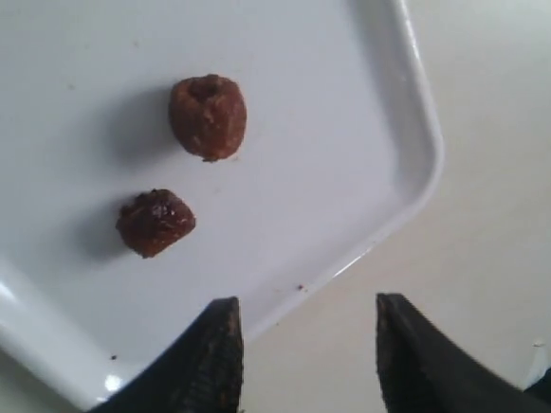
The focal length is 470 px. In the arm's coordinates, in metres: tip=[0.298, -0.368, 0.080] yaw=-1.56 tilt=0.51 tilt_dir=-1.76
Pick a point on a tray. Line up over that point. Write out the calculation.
Tray: at (422, 114)
Going straight down, the gripper lands at: (203, 202)
Gap right in the picture ≈ 0.105 m
Gap up in the picture ≈ 0.025 m
Picture right, in the arm's axes = (cos(yaw), sin(yaw)) = (cos(-1.56), sin(-1.56)) = (0.011, -1.000)
Picture up, in the arm's axes = (-sin(yaw), cos(yaw)) = (1.000, 0.011)
Move = gap right * picture right + gap up * picture up = 0.105 * (0.011, -1.000) + 0.025 * (1.000, 0.011) = (0.026, -0.105) m
New position = tip + move = (0.298, -0.368) + (0.026, -0.105) = (0.324, -0.473) m
Length of the move = sqrt(0.026^2 + (-0.105)^2) = 0.108 m
Lined up already (within 0.02 m)? 0.108 >= 0.02, so no
